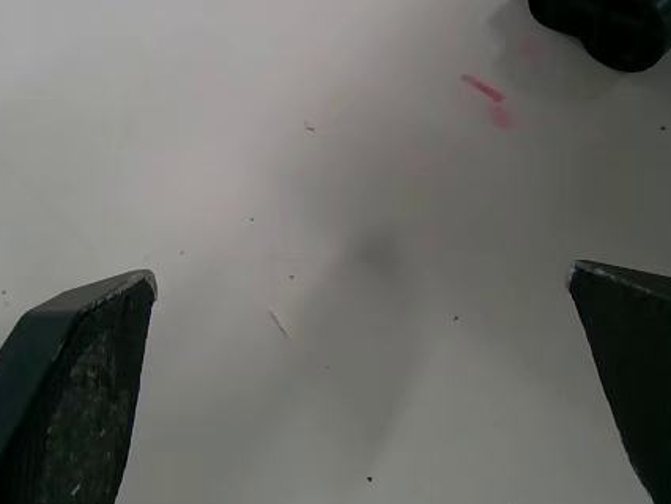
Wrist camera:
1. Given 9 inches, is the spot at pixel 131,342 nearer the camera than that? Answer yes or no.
Yes.
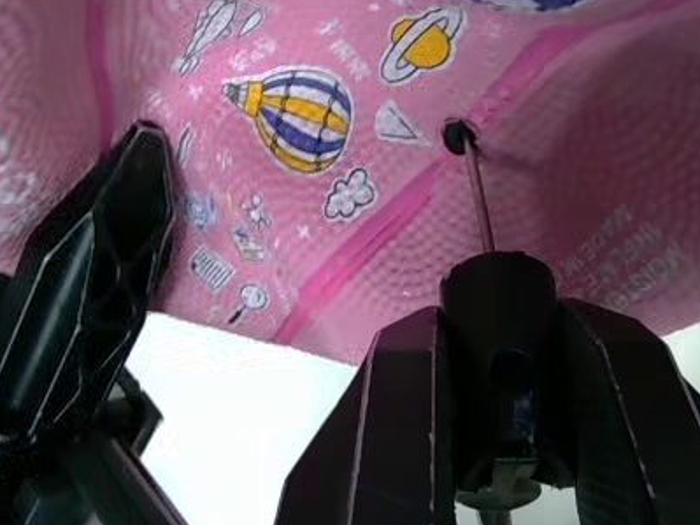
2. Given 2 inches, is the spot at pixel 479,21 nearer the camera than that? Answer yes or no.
No.
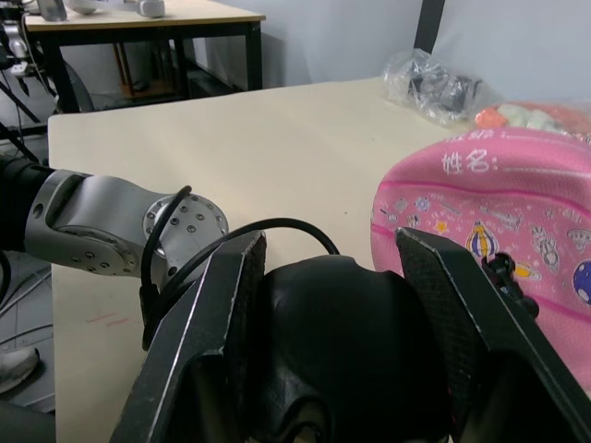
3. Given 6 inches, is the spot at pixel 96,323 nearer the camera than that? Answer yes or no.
No.
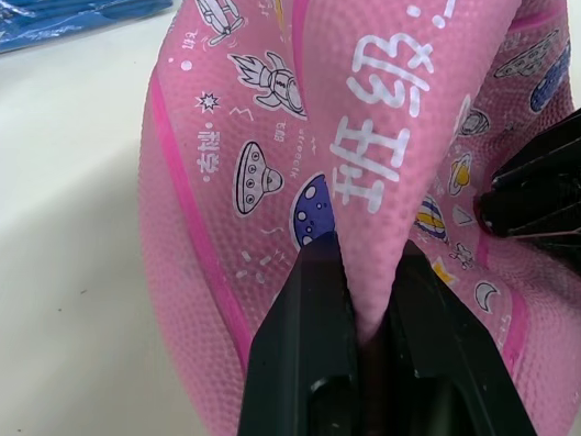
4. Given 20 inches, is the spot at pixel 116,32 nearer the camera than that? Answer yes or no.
Yes.
